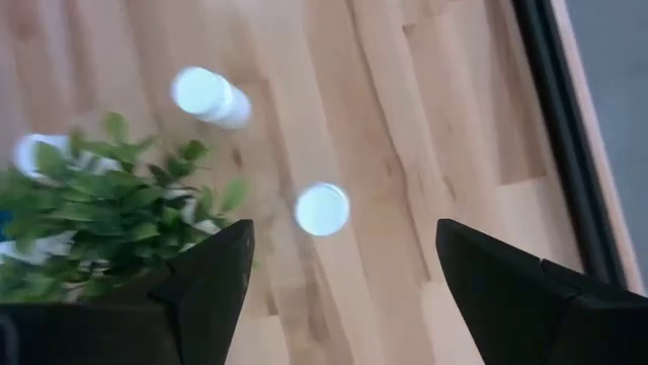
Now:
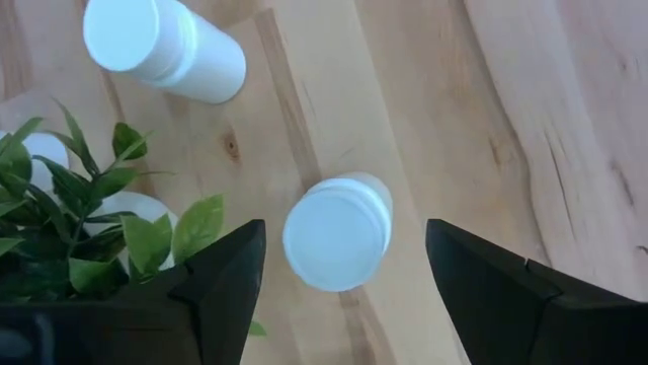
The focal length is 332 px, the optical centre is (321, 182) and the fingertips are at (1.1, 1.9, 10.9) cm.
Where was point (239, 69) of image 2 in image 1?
[247, 112]
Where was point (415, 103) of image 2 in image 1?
[347, 139]
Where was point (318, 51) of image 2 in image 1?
[295, 105]
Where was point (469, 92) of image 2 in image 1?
[376, 135]
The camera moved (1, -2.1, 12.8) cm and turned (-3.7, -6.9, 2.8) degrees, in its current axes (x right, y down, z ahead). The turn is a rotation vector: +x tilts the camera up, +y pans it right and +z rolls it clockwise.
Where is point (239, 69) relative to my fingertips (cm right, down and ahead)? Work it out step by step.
In image 1: (247, 112)
Lens distortion: small
Corrected for the turn = (247, 112) rotated by (3.7, 6.9, -2.8) degrees = (283, 94)
Disparity in x = 283 - 239 = 44 px
Pixels from centre = 283 - 321 = -38 px
Depth = (focal length · move right - pixels from centre · move ahead) / disparity = (332 · 1 - (-38) · 12.8) / 44 = (332 - (-486.4)) / 44 = 818.4 / 44 = 18.6 cm
Right of the camera = (x - centre x) · depth / focal length = (239 - 321) · 18.6 / 332 = -4.6 cm
Down from the camera = (y - centre y) · depth / focal length = (69 - 182) · 18.6 / 332 = -6.3 cm
From the fingertips = (right, down, depth) - fingertips = (-4.6, -6.3, 18.6) - (1.1, 1.9, 10.9) = (-5.7, -8.2, 7.7) cm
Between the fingers? no
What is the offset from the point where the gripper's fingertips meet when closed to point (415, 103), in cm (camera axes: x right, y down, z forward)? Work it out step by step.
In image 1: (347, 139)
Lens distortion: small
Corrected for the turn = (347, 139) rotated by (3.7, 6.9, -2.8) degrees = (386, 114)
Disparity in x = 386 - 415 = -29 px
Pixels from centre = 386 - 321 = 65 px
Depth = (focal length · move right - pixels from centre · move ahead) / disparity = (332 · 1 - 65 · 12.8) / (-29) = (332 - 832) / (-29) = -500 / (-29) = 17.2 cm
Right of the camera = (x - centre x) · depth / focal length = (415 - 321) · 17.2 / 332 = 4.9 cm
Down from the camera = (y - centre y) · depth / focal length = (103 - 182) · 17.2 / 332 = -4.1 cm
From the fingertips = (right, down, depth) - fingertips = (4.9, -4.1, 17.2) - (1.1, 1.9, 10.9) = (3.8, -6.0, 6.3) cm
Between the fingers? no
